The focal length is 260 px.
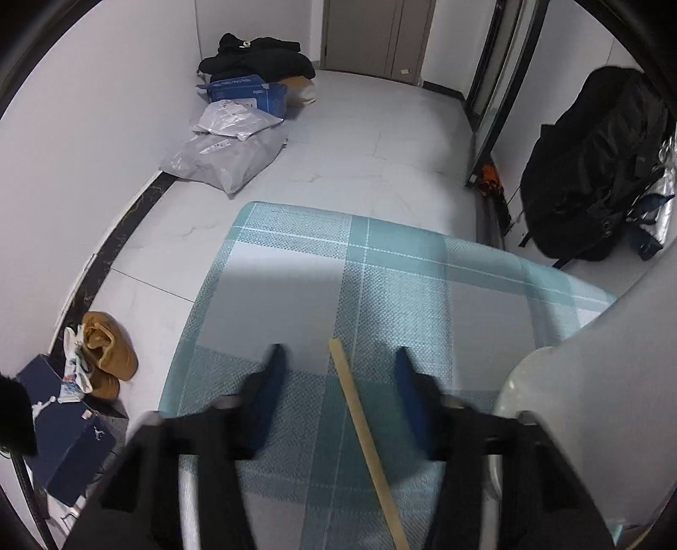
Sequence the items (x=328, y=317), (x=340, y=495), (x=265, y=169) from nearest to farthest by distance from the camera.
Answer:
(x=340, y=495) < (x=328, y=317) < (x=265, y=169)

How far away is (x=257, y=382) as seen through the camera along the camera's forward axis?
85 mm

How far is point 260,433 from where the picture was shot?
0.239 feet

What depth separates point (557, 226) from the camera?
0.33 meters

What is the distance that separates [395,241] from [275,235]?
84 mm

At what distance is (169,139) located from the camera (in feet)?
2.31

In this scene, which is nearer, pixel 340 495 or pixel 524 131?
pixel 340 495

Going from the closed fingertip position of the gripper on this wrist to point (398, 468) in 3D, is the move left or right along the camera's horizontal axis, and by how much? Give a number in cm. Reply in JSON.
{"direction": "right", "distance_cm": 3.2}

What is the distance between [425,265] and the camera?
0.564 feet

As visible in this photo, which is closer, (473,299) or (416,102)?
(473,299)

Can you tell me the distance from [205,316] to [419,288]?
0.13 meters

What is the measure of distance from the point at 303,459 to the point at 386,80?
244.9 cm

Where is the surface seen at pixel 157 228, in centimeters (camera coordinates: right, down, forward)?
(-60.0, -20.1, 70.1)

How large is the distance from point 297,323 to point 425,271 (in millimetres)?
91

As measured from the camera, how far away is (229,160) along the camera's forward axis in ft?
2.35

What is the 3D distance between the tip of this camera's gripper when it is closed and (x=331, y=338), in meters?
0.01

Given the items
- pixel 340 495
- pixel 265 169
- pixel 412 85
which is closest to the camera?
pixel 340 495

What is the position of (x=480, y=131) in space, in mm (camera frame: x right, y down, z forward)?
(727, -803, 1005)

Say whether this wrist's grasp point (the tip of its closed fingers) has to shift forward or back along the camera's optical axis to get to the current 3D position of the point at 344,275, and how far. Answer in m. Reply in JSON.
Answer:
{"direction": "forward", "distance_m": 0.032}

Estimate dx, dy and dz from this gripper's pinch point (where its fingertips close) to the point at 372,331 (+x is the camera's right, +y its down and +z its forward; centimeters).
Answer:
(2.0, -1.1, 1.6)

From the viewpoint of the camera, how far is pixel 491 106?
759 millimetres

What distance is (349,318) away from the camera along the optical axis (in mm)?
149

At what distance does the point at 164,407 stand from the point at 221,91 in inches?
44.35

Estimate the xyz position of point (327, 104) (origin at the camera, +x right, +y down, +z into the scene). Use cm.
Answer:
(-5.8, -105.6, 122.3)

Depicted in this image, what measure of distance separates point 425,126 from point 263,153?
940mm

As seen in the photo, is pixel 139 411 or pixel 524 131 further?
pixel 524 131

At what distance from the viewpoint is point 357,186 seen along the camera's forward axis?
0.85m
